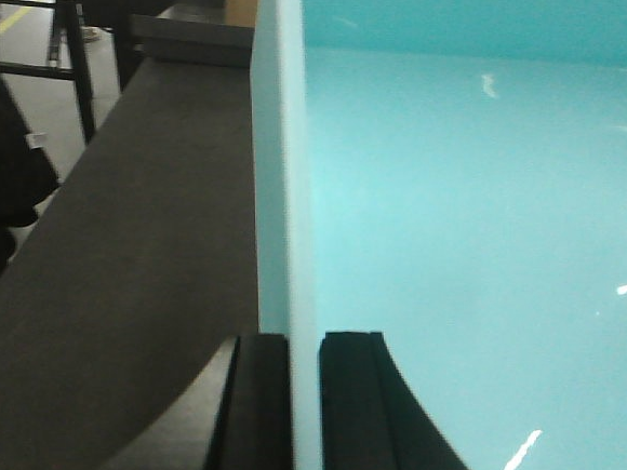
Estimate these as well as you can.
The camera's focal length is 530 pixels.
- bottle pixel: not in this picture
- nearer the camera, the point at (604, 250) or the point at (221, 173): the point at (604, 250)
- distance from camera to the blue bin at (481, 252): 21.4 cm
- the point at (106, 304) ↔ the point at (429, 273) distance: 44.0 cm
